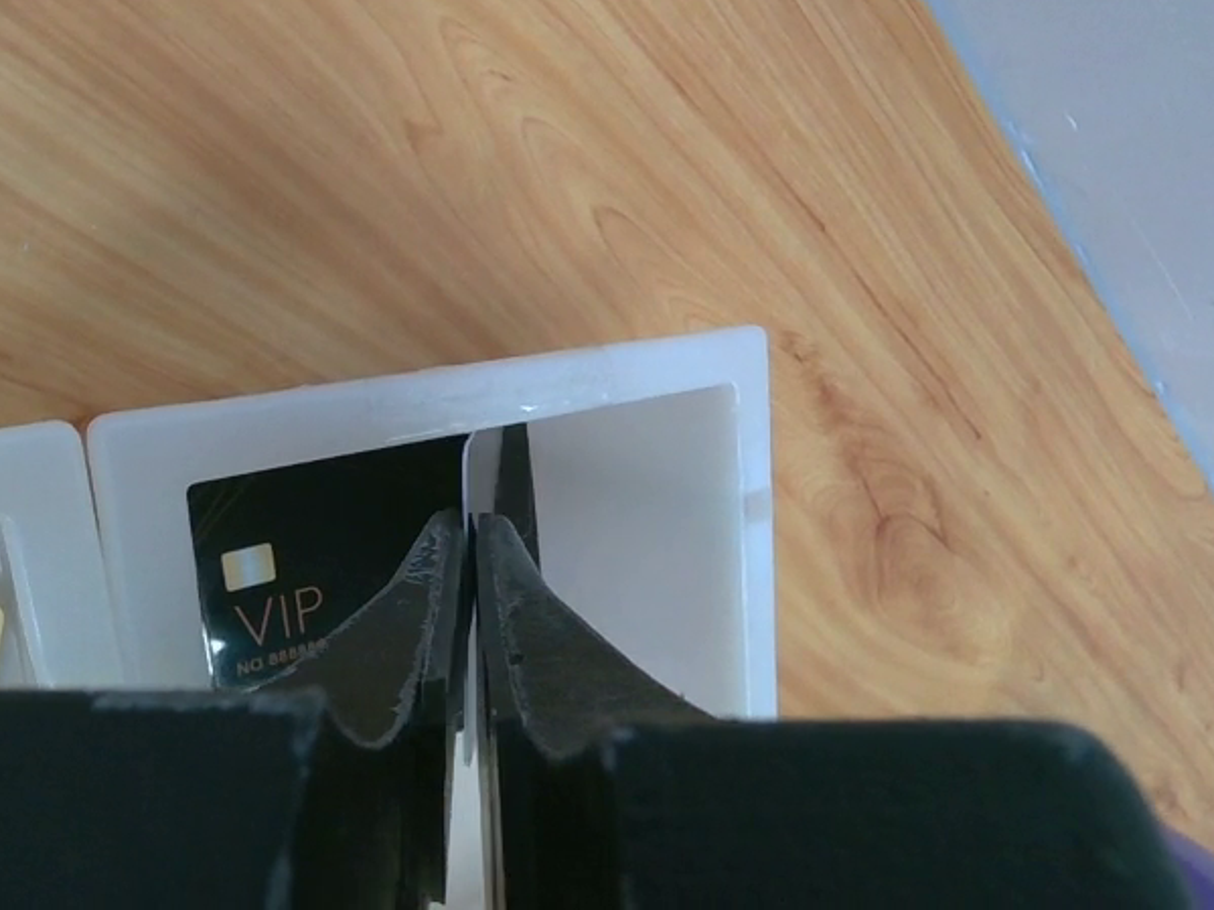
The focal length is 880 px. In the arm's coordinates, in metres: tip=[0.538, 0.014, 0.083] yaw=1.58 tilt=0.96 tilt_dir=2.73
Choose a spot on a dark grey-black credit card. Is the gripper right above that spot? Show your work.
Dark grey-black credit card: pixel (294, 548)
Where the gripper would land: (343, 497)
Gap right in the picture ≈ -0.012 m
Gap up in the picture ≈ -0.011 m
Picture right, in the arm's axes = (cos(yaw), sin(yaw)) = (cos(1.58), sin(1.58)) = (-0.009, 1.000)
Picture up, in the arm's axes = (-sin(yaw), cos(yaw)) = (-1.000, -0.009)
Move = gap right × picture right + gap up × picture up = -0.012 × (-0.009, 1.000) + (-0.011) × (-1.000, -0.009) = (0.011, -0.012) m
New position = tip + move = (0.538, 0.014) + (0.011, -0.012) = (0.549, 0.002) m
Distance to move = √(0.011² + (-0.012)²) = 0.016 m
Lined up (within 0.02 m)? 0.016 < 0.02, so yes
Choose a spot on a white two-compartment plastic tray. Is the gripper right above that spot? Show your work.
White two-compartment plastic tray: pixel (414, 394)
Where the gripper would land: (343, 497)
Gap right in the picture ≈ -0.016 m (measured parallel to the ground, though from here the point appears right of the landing spot)
Gap up in the picture ≈ 0.024 m
Picture right, in the arm's axes = (cos(yaw), sin(yaw)) = (cos(1.58), sin(1.58)) = (-0.009, 1.000)
Picture up, in the arm's axes = (-sin(yaw), cos(yaw)) = (-1.000, -0.009)
Move = gap right × picture right + gap up × picture up = -0.016 × (-0.009, 1.000) + 0.024 × (-1.000, -0.009) = (-0.024, -0.016) m
New position = tip + move = (0.538, 0.014) + (-0.024, -0.016) = (0.514, -0.002) m
Distance to move = √((-0.024)² + (-0.016)²) = 0.029 m
Lined up (within 0.02 m)? 0.029 ≥ 0.02, so no
